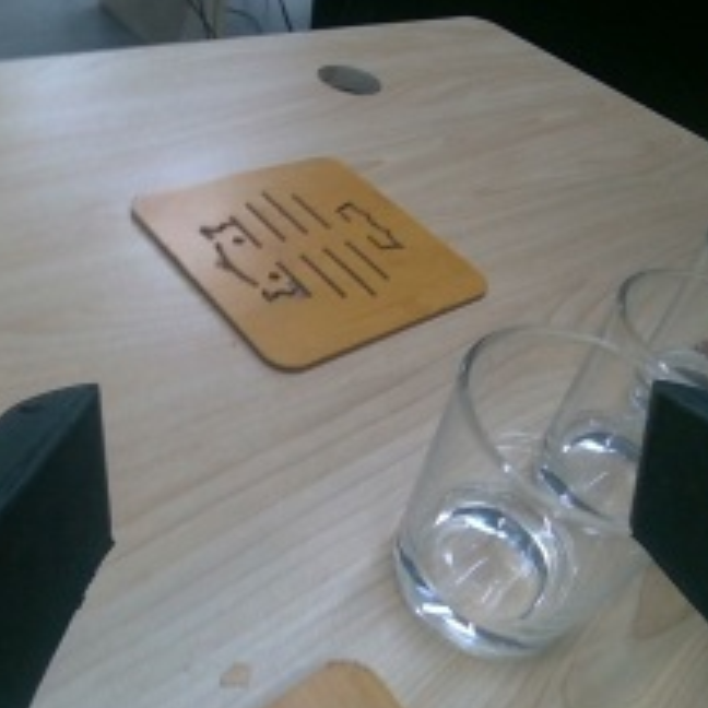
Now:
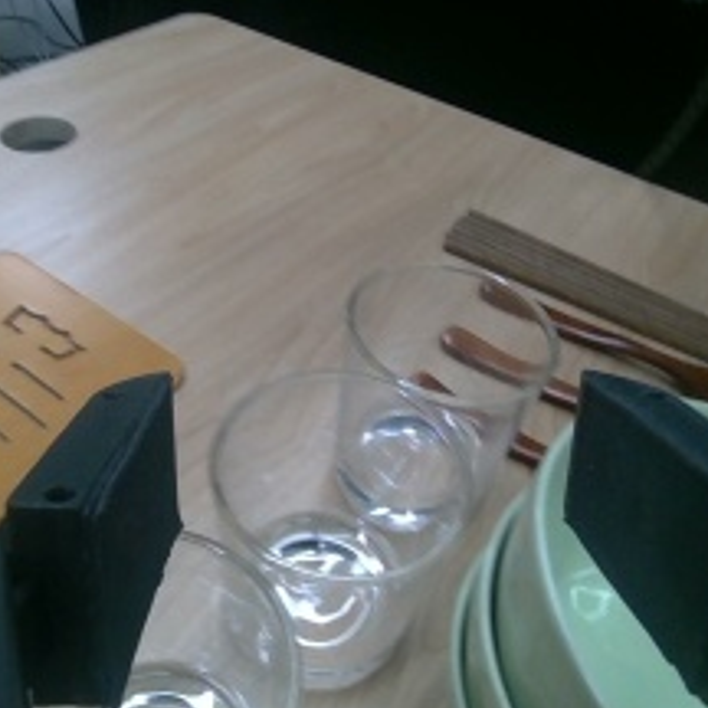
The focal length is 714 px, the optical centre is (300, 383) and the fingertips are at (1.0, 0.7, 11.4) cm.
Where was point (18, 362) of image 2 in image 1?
[350, 242]
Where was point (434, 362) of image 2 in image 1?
out of view
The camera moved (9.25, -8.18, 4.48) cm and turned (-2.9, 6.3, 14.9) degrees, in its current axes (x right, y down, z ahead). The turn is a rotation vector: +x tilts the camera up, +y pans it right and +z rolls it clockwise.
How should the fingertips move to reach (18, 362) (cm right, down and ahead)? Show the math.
In image 1: (350, 242)
Lens distortion: small
Without the rotation = (350, 242) rotated by (2.9, -6.3, -14.9) degrees = (229, 206)
Shift in x = 229 - 18 = 211 px
Pixels from centre = 229 - 300 = -71 px
Depth = (focal length * move right - pixels from centre * move ahead) / shift = (714 * 9.25 - (-71) * 4.48) / 211 = (6604.5 - (-318.08)) / 211 = 6922.58 / 211 = 32.8 cm
Right of the camera = (x - centre x) * depth / focal length = (18 - 300) * 32.8 / 714 = -13.0 cm
Down from the camera = (y - centre y) * depth / focal length = (362 - 383) * 32.8 / 714 = -1.0 cm
Offset = (right, down, depth) - fingertips = (-13.0, -1.0, 32.8) - (1.0, 0.7, 11.4) = (-14.0, -1.7, 21.4) cm
Between the fingers? no
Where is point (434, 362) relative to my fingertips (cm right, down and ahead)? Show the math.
In image 1: out of view, so can't triangulate
Estimated depth ~ 29.2 cm
Right of the camera = (x - centre x) * depth / focal length = (434 - 300) * 29.2 / 714 = 5.5 cm
Down from the camera = (y - centre y) * depth / focal length = (362 - 383) * 29.2 / 714 = -0.9 cm
Offset = (right, down, depth) - fingertips = (5.5, -0.9, 29.2) - (1.0, 0.7, 11.4) = (4.5, -1.6, 17.8) cm
Between the fingers? no
